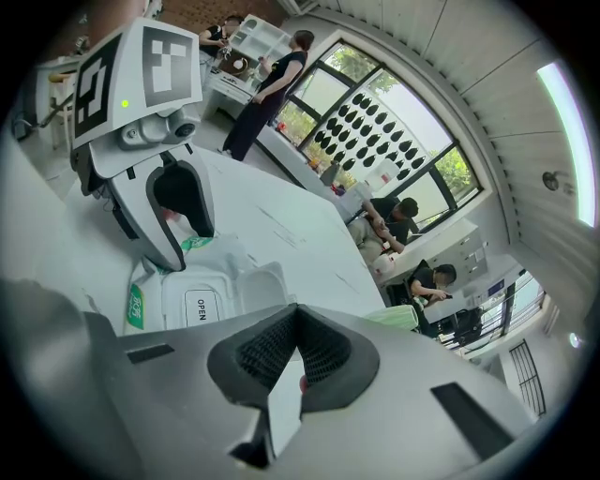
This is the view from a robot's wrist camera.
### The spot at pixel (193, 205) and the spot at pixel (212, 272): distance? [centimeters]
about 8.2 cm

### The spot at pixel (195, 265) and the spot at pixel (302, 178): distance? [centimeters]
about 236.8 cm

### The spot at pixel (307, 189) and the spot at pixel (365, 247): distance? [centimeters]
about 136.9 cm

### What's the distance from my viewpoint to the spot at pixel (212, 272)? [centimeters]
about 12.8 cm

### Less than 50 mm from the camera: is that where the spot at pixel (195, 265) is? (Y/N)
N

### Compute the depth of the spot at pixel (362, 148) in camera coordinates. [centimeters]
about 197.7 cm

